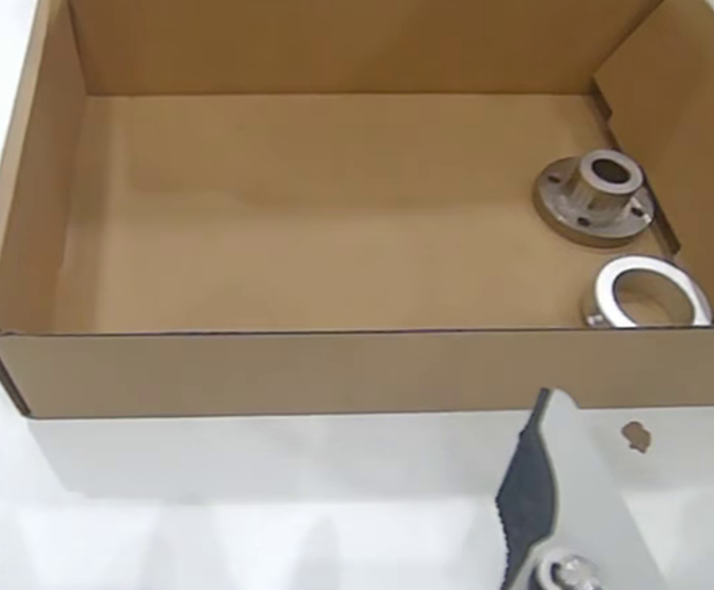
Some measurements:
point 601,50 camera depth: 39.5 cm
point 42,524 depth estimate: 20.9 cm
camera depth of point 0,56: 38.6 cm
